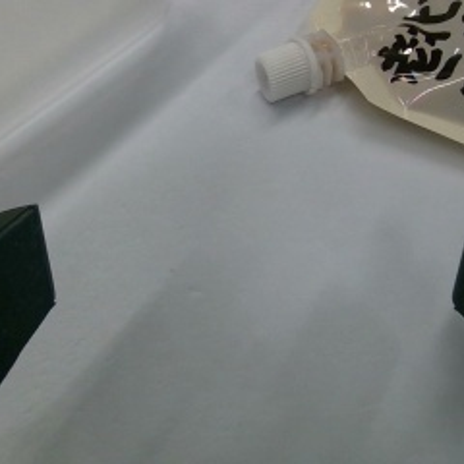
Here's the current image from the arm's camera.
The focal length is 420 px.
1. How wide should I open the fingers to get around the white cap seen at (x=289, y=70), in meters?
0.02 m
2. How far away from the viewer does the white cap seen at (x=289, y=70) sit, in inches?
6 in
